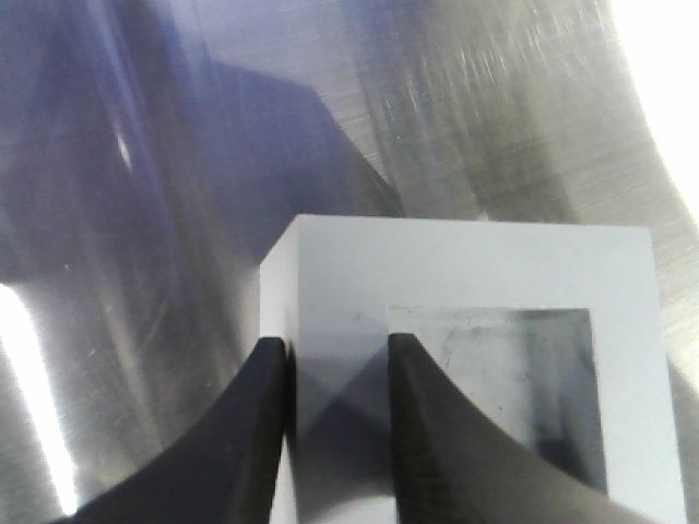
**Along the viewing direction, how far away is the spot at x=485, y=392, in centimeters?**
about 13cm

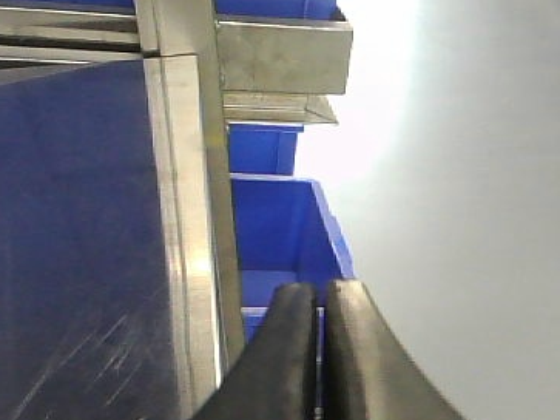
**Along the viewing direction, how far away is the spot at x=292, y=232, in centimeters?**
about 125cm

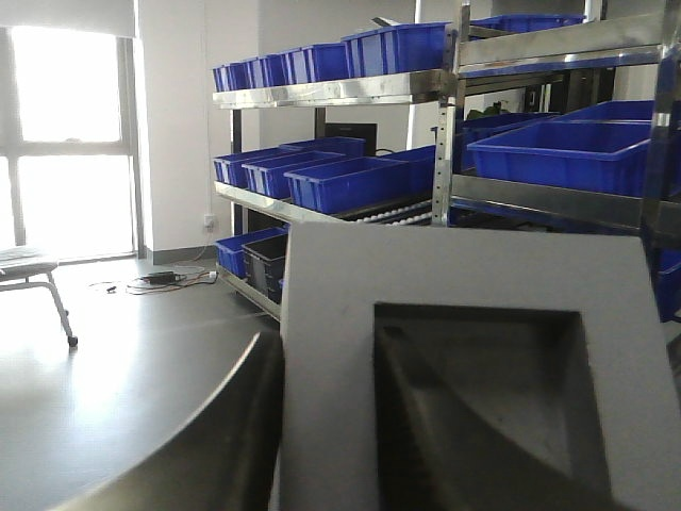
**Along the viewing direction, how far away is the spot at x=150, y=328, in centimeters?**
about 303cm

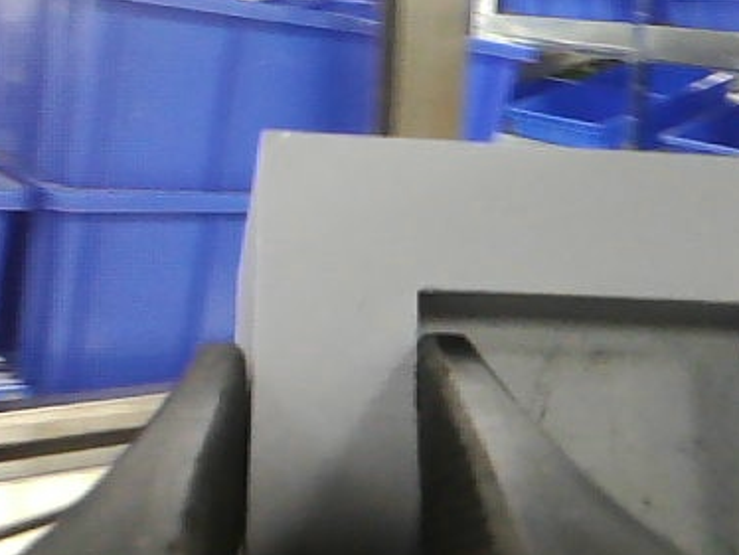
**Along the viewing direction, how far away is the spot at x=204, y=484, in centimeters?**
about 9cm

